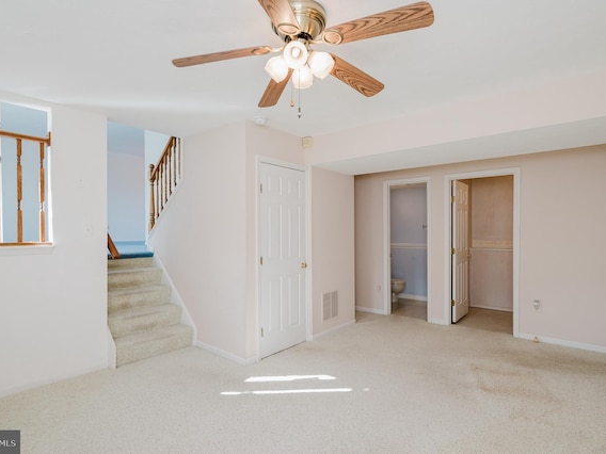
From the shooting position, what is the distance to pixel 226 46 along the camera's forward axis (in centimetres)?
202

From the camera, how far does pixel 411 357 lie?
11.5ft

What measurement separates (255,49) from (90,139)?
2.21 metres

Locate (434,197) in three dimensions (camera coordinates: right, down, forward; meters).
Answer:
(1.79, -0.40, 4.86)

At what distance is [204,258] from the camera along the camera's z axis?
371 centimetres

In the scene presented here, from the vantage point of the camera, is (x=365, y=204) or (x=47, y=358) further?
(x=365, y=204)

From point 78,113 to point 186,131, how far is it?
1024 mm

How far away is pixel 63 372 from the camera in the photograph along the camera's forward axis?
288cm

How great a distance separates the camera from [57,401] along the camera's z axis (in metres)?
2.53

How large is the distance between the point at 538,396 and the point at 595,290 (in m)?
1.75

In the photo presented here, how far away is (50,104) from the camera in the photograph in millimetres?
2807

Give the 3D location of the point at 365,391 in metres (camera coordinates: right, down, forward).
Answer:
(0.49, 1.29, 2.76)

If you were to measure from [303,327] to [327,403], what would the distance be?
1469mm

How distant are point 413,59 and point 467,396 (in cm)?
245

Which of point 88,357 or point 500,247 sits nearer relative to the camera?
point 88,357

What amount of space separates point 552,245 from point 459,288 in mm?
1295

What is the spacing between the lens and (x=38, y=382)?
2.74m

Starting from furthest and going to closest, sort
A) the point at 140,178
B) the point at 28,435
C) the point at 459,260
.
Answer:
1. the point at 140,178
2. the point at 459,260
3. the point at 28,435

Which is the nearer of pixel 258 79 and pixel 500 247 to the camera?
pixel 258 79

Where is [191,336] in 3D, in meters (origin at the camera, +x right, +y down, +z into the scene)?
(-1.23, 1.20, 3.78)

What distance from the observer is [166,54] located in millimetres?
2087

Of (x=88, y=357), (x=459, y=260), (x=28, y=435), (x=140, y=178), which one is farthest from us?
(x=140, y=178)

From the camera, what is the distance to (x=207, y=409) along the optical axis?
246cm
